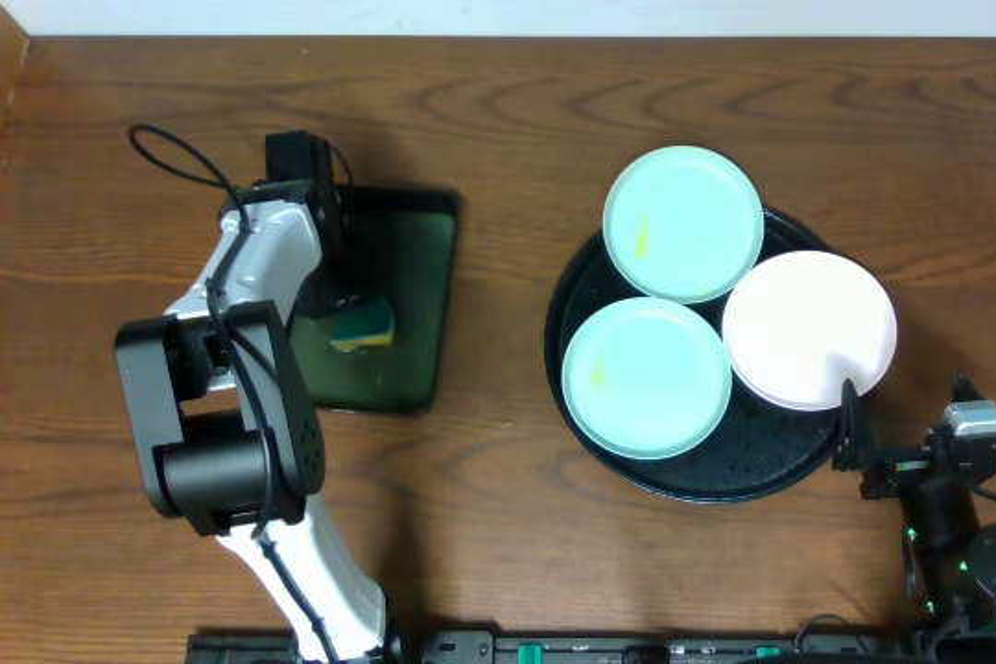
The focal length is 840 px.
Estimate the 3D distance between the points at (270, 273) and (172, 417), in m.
0.125
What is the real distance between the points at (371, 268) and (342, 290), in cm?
4.1
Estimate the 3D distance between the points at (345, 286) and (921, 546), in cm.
57.6
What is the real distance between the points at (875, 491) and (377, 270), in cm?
52.2
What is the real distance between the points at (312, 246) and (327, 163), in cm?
15.2
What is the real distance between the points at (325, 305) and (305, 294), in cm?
2.4
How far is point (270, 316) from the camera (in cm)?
50.3
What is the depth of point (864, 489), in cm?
73.3
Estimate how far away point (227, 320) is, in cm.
49.9
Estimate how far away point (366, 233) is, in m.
0.869
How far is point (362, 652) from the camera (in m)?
0.661
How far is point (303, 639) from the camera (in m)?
0.639
